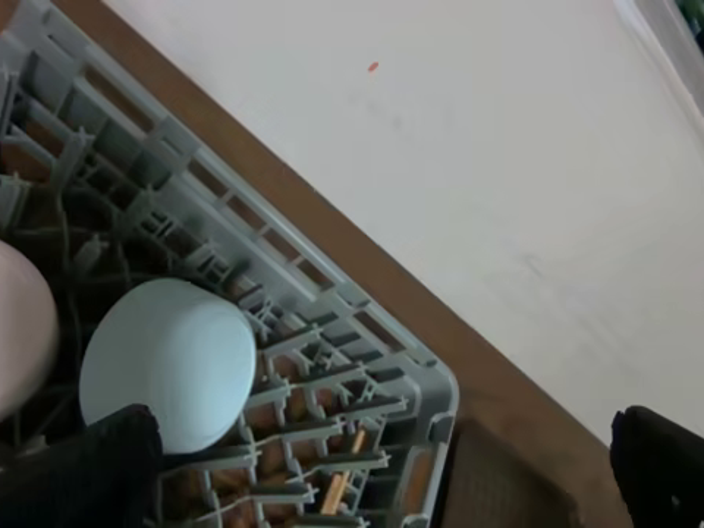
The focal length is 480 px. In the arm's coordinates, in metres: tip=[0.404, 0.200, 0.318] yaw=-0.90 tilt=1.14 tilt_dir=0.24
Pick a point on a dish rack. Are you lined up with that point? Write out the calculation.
Dish rack: pixel (57, 163)
Where the gripper would land if lowered straight down: (50, 495)
Gap right in the picture: about -0.063 m
Gap up in the picture: about 0.210 m
Picture right, in the arm's axes = (cos(yaw), sin(yaw)) = (cos(-0.90), sin(-0.90)) = (0.622, -0.783)
Picture up, in the arm's axes = (-sin(yaw), cos(yaw)) = (0.783, 0.622)
Move = gap right * picture right + gap up * picture up = -0.063 * (0.622, -0.783) + 0.210 * (0.783, 0.622) = (0.125, 0.180) m
Goal = tip + move = (0.404, 0.200) + (0.125, 0.180) = (0.529, 0.380) m
Length of the move = sqrt(0.125^2 + 0.180^2) = 0.219 m
Lined up (within 0.02 m)? 0.219 >= 0.02, so no
